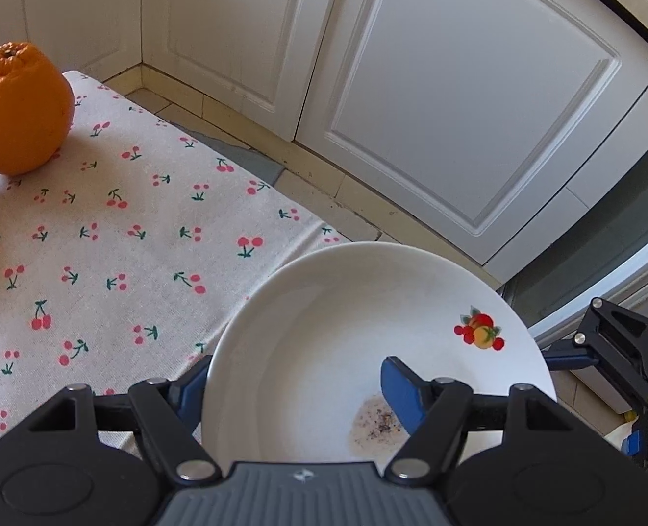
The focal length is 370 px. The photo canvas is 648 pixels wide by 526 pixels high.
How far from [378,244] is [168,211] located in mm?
124

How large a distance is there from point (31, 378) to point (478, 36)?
732 millimetres

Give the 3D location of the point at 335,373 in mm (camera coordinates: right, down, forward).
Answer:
(5, 49, 157)

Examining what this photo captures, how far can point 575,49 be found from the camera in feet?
1.39

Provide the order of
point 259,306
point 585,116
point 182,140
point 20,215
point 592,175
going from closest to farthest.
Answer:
point 259,306
point 20,215
point 182,140
point 585,116
point 592,175

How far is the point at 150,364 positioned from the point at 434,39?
682 mm

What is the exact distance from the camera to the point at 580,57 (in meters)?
0.43

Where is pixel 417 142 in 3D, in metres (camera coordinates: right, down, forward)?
(0.205, -0.261, 0.747)

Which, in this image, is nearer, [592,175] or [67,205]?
[67,205]

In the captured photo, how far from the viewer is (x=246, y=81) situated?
0.86m

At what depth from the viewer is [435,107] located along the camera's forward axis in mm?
666

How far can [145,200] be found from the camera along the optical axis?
203mm

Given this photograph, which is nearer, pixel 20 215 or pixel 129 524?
pixel 129 524

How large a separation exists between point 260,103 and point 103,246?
2.678ft

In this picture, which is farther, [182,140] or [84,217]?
[182,140]

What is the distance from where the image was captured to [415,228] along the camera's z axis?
916 mm

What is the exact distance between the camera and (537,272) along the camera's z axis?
79.8 centimetres

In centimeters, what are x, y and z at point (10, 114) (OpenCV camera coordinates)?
(-18.3, -9.1, 14.2)

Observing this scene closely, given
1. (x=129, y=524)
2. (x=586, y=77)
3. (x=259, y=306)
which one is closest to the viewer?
(x=129, y=524)

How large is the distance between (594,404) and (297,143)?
3.992ft

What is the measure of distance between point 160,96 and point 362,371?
3.996 feet

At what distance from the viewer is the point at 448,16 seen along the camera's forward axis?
517 mm

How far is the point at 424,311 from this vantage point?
0.18 metres
